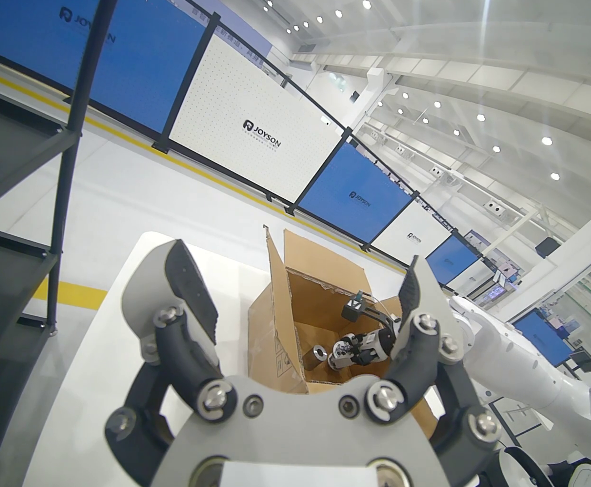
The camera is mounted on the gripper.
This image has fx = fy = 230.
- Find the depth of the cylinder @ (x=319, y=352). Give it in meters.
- 0.521 meters.
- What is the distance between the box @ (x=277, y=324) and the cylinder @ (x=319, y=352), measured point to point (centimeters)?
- Around 32.0 centimeters.
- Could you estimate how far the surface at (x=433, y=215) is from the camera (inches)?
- Maybe 136.1 inches.
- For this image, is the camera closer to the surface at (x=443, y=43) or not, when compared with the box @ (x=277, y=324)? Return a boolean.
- False
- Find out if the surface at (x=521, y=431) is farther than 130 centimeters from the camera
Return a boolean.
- True
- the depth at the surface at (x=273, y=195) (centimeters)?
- About 267.8 centimeters from the camera.
